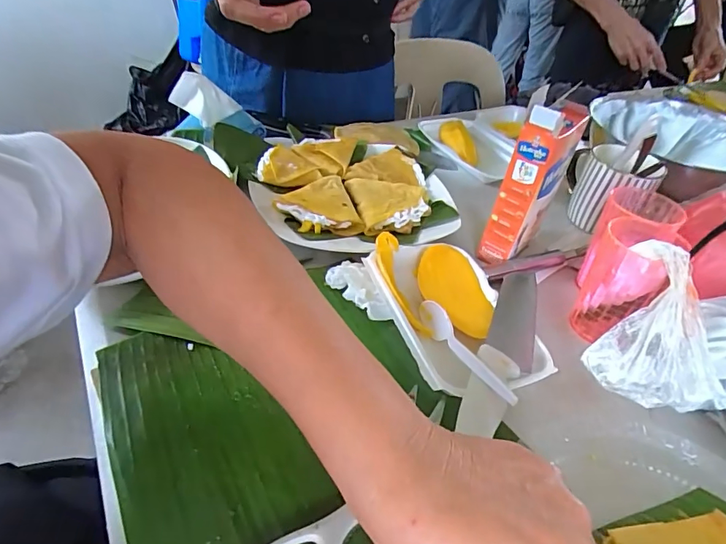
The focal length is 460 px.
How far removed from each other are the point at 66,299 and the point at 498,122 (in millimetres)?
721

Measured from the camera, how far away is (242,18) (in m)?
0.425

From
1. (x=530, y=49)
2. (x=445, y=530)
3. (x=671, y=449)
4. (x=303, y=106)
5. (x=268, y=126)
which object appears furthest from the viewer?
(x=530, y=49)

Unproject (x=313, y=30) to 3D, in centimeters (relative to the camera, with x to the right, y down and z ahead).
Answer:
(-7.6, -37.3, 70.9)

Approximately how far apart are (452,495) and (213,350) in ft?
0.743

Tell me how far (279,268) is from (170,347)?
0.532 ft

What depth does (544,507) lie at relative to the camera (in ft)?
0.640

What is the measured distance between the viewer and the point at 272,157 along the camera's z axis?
1.841 ft

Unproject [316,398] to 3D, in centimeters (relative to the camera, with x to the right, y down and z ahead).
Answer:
(-2.1, 5.8, 20.9)

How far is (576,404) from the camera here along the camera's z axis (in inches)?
14.48

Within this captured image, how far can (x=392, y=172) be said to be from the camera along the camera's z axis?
58.9cm

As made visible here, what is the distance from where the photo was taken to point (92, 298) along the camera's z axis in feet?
1.275

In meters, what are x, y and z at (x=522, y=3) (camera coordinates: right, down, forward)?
(0.742, -1.254, 2.146)

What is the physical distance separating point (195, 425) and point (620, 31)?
1.216m

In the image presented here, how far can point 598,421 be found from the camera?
346mm

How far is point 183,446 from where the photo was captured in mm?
294

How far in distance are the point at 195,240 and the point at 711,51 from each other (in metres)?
1.325

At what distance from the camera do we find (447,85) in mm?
1205

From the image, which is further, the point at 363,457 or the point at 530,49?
the point at 530,49

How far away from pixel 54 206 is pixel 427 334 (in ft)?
0.953

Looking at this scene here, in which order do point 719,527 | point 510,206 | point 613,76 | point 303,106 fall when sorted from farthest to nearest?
point 613,76, point 303,106, point 510,206, point 719,527

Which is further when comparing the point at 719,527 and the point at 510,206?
the point at 510,206

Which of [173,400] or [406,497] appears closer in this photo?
[406,497]
